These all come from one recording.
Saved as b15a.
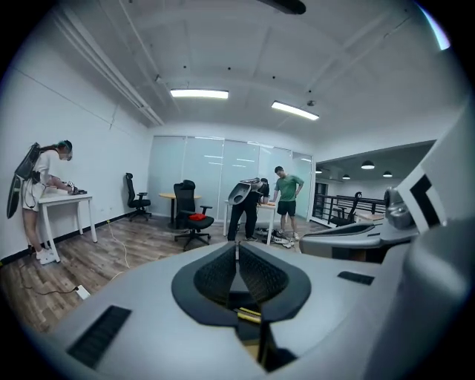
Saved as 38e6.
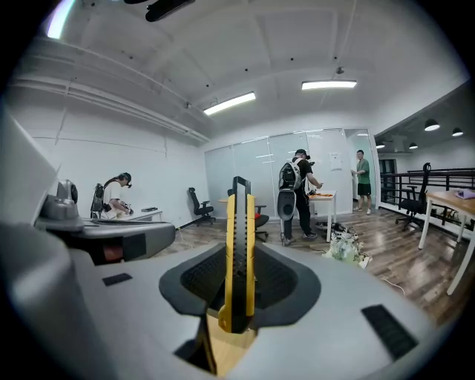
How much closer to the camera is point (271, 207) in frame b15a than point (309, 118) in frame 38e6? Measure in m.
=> 0.65 metres
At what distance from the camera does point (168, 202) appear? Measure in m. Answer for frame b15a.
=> ~2.88 metres
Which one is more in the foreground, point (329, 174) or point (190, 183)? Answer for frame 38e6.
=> point (329, 174)
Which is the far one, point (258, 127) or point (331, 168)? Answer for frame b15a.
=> point (331, 168)
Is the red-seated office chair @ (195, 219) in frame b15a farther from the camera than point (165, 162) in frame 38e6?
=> no
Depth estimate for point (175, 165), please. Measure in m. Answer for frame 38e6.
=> ~2.86 metres
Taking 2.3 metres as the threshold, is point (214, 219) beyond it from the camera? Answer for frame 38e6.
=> yes
